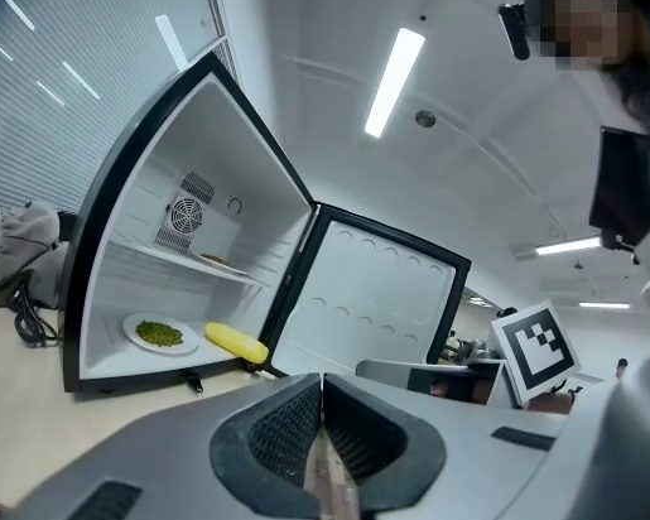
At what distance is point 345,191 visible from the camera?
103.85 inches

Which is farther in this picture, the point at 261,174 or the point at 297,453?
the point at 261,174

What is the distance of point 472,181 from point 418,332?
288.5cm

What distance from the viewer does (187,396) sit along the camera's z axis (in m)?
0.237

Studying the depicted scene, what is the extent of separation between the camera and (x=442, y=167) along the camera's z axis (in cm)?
231.0

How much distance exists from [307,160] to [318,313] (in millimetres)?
2810

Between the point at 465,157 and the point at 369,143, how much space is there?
1269mm

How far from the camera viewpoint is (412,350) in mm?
397

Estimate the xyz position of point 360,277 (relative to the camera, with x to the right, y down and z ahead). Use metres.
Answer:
(0.084, 0.040, 0.449)

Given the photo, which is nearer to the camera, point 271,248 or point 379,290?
point 379,290

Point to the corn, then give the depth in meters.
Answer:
(237, 342), 0.377 meters

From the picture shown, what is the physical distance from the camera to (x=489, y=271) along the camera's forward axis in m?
2.649

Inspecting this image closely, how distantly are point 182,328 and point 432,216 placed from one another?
114.44 inches

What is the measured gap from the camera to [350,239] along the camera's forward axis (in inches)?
18.52

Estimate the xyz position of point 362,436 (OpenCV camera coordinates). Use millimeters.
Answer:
(18, 77, 63)

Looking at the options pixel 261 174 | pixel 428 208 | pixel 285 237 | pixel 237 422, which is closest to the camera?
pixel 237 422

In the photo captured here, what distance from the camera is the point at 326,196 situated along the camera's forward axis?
264.6 centimetres

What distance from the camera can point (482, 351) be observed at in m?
0.134
